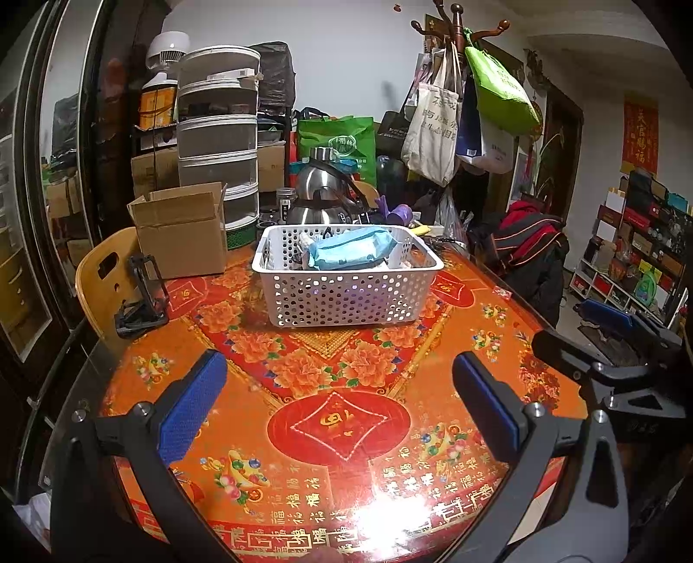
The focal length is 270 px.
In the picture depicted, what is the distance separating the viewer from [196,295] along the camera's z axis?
518 mm

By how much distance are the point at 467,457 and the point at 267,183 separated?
1161 millimetres

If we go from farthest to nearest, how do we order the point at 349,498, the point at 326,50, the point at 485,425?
1. the point at 326,50
2. the point at 349,498
3. the point at 485,425

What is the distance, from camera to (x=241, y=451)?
9.75 inches

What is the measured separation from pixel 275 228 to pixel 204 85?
0.431 meters

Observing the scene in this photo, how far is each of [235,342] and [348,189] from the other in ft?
1.418

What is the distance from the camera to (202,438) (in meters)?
0.251

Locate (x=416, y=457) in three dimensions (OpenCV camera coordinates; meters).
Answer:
(0.091, 0.220, 0.252)

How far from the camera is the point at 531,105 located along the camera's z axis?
0.639 m

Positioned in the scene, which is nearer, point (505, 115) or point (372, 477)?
point (372, 477)

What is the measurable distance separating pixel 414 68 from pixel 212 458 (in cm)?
201.1

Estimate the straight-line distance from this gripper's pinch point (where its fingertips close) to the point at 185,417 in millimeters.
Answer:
81

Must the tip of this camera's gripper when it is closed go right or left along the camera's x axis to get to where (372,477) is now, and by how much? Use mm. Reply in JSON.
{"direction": "right", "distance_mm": 38}

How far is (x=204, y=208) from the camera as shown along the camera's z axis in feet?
1.672

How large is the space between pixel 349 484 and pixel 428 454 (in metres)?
0.103

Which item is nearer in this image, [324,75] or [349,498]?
[349,498]

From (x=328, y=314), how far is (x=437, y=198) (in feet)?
2.939

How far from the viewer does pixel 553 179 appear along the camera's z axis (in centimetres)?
173.7

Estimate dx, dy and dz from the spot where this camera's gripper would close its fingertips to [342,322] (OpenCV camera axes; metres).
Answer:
(0.006, 0.048, 0.315)

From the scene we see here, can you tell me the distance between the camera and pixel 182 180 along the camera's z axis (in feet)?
2.000

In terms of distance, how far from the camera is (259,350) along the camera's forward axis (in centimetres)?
40.2

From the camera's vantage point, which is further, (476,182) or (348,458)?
(476,182)

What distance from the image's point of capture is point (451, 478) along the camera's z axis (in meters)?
0.221

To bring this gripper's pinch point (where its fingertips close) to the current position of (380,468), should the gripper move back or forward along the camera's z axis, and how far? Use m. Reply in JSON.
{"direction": "forward", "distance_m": 0.112}

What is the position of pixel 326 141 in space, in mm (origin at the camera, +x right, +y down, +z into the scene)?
(-60, -631, 1166)

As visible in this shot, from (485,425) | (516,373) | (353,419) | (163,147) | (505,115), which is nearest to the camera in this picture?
(485,425)

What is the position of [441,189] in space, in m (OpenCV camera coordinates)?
(0.447, -0.368, 1.070)
